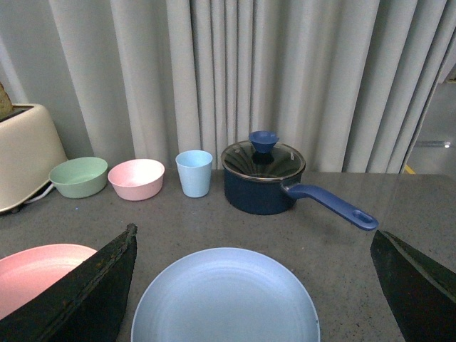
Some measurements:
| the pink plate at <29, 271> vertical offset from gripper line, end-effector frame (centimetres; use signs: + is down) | +26 |
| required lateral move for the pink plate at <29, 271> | left |
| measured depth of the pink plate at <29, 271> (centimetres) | 41 |
